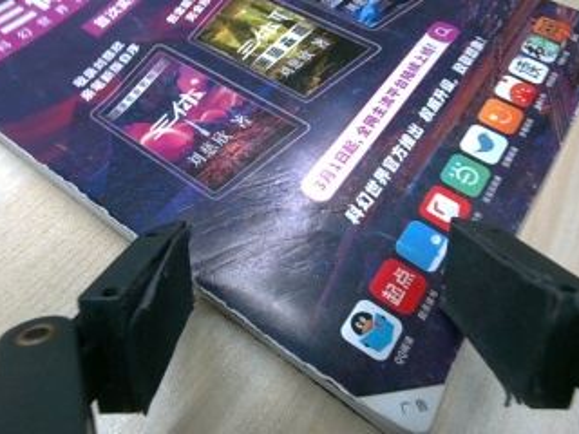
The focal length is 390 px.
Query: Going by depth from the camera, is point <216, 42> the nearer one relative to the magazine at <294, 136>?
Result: Nope.
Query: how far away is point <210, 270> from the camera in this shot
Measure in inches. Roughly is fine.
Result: 4
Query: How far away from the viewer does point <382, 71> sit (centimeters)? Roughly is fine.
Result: 15
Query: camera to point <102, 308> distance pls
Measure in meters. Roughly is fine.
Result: 0.06
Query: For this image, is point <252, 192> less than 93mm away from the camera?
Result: Nope.
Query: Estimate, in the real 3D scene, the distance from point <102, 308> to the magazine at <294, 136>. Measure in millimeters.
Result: 89
